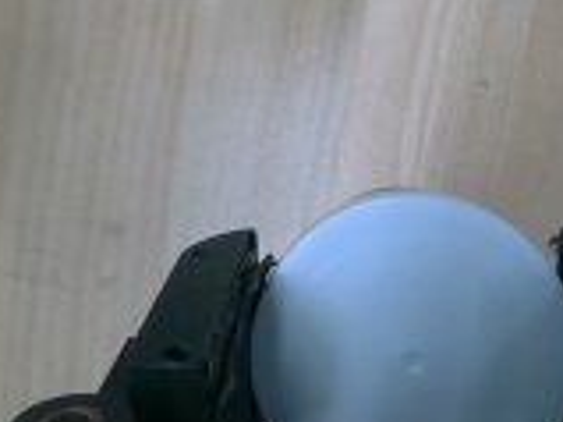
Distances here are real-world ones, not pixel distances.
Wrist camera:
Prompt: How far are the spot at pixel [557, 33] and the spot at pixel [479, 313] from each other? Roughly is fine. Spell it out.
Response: fifteen centimetres

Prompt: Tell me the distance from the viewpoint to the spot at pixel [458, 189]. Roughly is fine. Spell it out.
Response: twenty-two centimetres

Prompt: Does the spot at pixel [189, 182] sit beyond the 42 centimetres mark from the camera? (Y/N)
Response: N

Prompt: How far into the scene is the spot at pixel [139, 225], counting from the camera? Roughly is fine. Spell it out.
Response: twenty-three centimetres

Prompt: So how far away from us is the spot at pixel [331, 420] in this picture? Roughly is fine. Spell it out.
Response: nine centimetres

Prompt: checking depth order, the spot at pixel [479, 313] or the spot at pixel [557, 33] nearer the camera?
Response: the spot at pixel [479, 313]

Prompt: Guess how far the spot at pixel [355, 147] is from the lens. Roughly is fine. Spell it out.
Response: twenty-two centimetres

